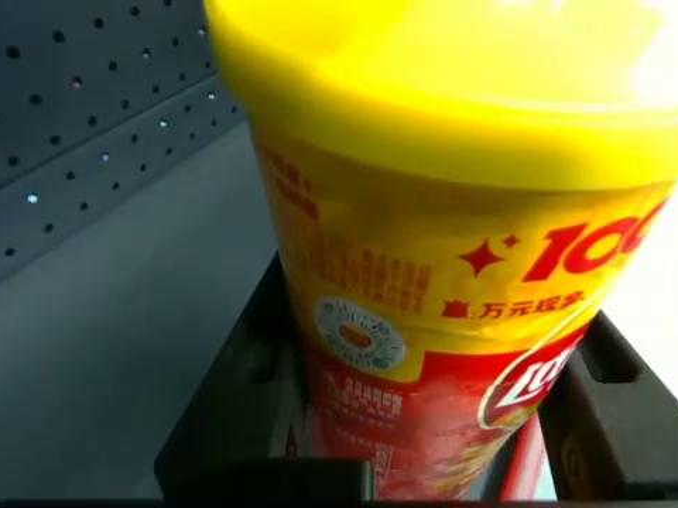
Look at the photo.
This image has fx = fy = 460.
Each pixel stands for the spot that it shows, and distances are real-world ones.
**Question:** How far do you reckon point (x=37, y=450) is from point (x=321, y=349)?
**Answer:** About 0.211 m.

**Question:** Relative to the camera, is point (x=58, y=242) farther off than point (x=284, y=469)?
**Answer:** Yes.

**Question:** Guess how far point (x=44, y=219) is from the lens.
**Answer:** About 0.301 m.

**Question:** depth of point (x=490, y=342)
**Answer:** About 0.066 m.

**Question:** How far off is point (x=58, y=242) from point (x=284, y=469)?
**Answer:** About 0.306 m.

